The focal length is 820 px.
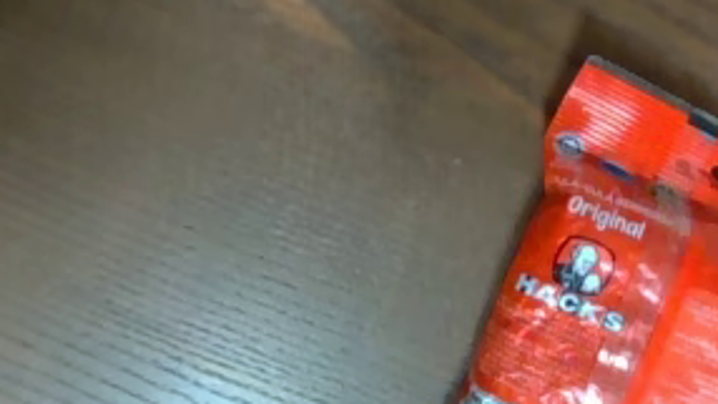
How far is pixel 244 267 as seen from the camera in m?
0.274

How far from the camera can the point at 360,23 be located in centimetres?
27.0

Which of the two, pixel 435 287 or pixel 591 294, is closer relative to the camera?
pixel 591 294

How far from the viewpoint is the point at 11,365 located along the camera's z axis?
279mm

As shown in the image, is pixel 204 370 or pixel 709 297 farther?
pixel 204 370

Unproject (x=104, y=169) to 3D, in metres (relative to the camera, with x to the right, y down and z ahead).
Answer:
(-0.083, -0.010, 0.276)

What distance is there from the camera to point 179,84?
0.899ft

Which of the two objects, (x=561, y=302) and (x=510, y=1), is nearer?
(x=561, y=302)

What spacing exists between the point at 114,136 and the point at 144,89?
19 mm

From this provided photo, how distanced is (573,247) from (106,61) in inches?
6.35

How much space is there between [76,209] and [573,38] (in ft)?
0.569

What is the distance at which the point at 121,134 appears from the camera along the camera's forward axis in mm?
275

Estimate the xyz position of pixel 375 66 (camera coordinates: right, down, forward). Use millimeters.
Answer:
(6, -44, 270)

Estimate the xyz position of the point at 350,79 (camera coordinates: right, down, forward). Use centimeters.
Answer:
(-0.2, -4.0, 27.1)

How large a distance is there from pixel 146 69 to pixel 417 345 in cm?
12.7

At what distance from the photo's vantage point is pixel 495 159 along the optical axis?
0.269 m

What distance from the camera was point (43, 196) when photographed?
277 millimetres

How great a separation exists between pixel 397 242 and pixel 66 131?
0.114 metres

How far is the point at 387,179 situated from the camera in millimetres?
271

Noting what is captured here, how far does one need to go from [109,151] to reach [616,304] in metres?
0.169

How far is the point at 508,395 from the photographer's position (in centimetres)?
24.3
